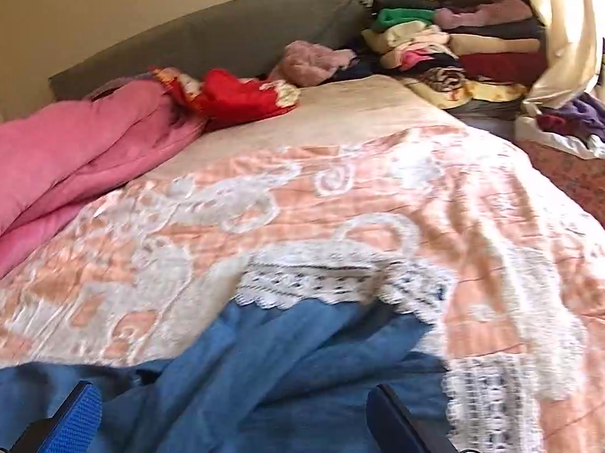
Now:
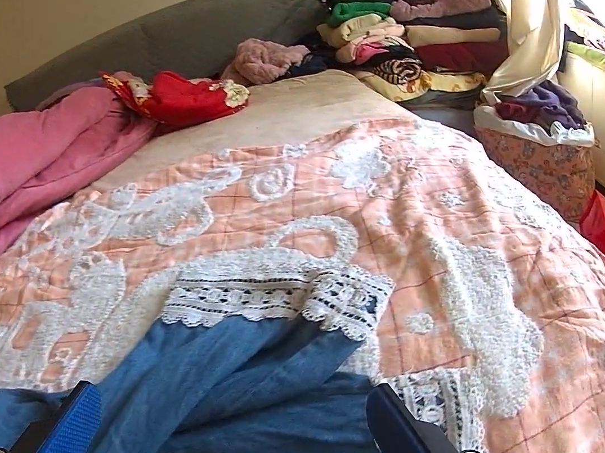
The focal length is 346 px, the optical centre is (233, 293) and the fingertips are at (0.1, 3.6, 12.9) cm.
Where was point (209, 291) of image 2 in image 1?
[282, 276]
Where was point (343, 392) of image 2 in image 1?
[416, 370]
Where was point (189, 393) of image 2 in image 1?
[276, 366]
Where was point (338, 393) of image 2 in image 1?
[412, 371]
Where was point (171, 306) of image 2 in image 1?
[244, 289]
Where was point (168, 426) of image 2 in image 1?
[252, 398]
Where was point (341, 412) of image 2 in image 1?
[416, 388]
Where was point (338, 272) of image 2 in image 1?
[407, 262]
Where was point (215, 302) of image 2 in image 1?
[289, 286]
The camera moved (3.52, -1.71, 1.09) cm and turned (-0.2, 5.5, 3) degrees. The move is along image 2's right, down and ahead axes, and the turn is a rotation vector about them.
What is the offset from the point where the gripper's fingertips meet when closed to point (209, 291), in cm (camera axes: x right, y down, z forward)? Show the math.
In image 1: (282, 276)
Lens distortion: small
Without the rotation = (282, 276) rotated by (0.2, -5.5, -3) degrees = (248, 273)
Disparity in x = 248 − 209 = 39 px
Pixels from centre = 248 − 233 = 15 px
Depth = (focal length × move right − pixels from centre × move ahead) ÷ disparity = (346 × 3.52 − 15 × 1.09) ÷ 39 = (1217.92 − 16.35) ÷ 39 = 1201.57 ÷ 39 = 30.8 cm
Right of the camera = (x − centre x) × depth ÷ focal length = (209 − 233) × 30.8 ÷ 346 = -2.1 cm
Down from the camera = (y − centre y) × depth ÷ focal length = (291 − 293) × 30.8 ÷ 346 = -0.2 cm
From the fingertips = (right, down, depth) − fingertips = (-2.1, -0.2, 30.8) − (0.1, 3.6, 12.9) = (-2.2, -3.8, 17.9) cm
Between the fingers? no
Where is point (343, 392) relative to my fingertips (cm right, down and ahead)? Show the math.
In image 1: (416, 370)
Lens distortion: too large to triangulate
Estimated depth ≈ 19.7 cm
Right of the camera ≈ 6.7 cm
Down from the camera ≈ 6.0 cm
From the fingertips = (right, down, depth) − fingertips = (6.7, 6.0, 19.7) − (0.1, 3.6, 12.9) = (6.6, 2.4, 6.8) cm
Between the fingers? no
